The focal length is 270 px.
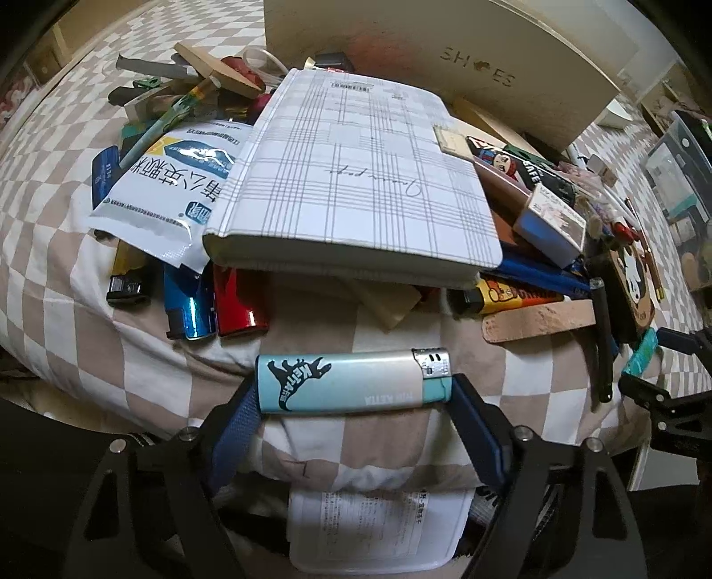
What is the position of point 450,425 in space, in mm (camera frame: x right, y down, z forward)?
(44, 54, 109)

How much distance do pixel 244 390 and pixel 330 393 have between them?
1.31 inches

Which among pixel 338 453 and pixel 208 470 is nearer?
pixel 208 470

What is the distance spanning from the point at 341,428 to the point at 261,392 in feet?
0.116

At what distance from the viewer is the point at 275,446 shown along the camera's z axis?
0.102 metres

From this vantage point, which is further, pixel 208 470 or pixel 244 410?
pixel 244 410

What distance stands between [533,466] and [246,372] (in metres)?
0.109

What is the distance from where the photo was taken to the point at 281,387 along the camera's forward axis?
97mm

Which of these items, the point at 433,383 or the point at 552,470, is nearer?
the point at 552,470

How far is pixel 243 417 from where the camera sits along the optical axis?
3.45 inches

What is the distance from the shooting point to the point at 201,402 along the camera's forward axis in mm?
104

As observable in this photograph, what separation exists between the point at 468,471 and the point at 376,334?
0.266 ft

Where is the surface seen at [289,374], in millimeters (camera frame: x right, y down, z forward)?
(-24, 26, 99)

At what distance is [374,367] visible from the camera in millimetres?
102

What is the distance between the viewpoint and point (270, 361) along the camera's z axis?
10.0 cm

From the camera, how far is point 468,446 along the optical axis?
8.2 cm

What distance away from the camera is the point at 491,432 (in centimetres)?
7.0

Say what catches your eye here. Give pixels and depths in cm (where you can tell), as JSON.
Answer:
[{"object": "pale blue dinosaur lighter", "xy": [351, 382], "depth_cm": 10.0}, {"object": "plaid notebook", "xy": [356, 177]}, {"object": "white pouch", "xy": [174, 187]}, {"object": "cream shoe box", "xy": [445, 67]}]
